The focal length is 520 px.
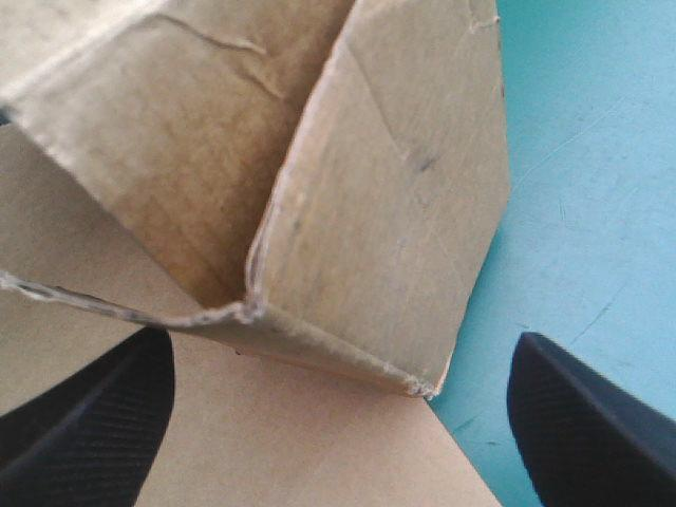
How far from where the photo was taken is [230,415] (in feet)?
0.871

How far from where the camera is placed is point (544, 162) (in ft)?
0.915

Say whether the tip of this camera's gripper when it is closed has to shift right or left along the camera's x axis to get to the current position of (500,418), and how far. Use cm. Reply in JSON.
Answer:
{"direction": "right", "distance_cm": 7.1}

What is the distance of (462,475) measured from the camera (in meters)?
0.229

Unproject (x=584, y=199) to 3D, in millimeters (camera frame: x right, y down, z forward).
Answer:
(125, -15, 265)

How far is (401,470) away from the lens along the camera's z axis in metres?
0.235

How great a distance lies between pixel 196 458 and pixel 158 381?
173mm

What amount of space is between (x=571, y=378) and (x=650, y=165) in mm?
212

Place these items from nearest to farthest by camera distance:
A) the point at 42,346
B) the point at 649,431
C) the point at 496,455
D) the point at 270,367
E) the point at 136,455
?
the point at 649,431, the point at 136,455, the point at 496,455, the point at 270,367, the point at 42,346

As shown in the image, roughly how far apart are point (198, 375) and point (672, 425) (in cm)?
23.8

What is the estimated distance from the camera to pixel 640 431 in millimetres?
80

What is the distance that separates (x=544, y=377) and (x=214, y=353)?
0.211 meters

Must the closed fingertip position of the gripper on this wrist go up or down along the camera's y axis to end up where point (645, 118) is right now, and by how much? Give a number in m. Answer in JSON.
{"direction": "up", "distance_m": 0.090}

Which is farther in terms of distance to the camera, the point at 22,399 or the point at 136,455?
the point at 22,399

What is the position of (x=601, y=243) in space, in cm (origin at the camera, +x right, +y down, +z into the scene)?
(12.8, 0.7, 25.4)

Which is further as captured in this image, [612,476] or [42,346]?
[42,346]

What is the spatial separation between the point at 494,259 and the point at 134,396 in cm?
20.3

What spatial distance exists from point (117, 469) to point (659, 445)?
89 mm

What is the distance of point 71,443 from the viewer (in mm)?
79

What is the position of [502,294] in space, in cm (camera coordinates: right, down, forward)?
(8.1, 3.2, 25.6)

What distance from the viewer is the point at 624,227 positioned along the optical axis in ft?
0.835

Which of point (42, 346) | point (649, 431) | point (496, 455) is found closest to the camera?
point (649, 431)

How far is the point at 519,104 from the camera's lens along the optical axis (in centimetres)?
29.7

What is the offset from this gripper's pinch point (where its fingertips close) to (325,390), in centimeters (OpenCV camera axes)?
(-0.7, 4.8, 13.6)

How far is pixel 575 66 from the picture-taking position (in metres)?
0.298

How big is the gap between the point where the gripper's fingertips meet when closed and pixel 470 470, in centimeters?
14.1

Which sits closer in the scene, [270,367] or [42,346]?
[270,367]
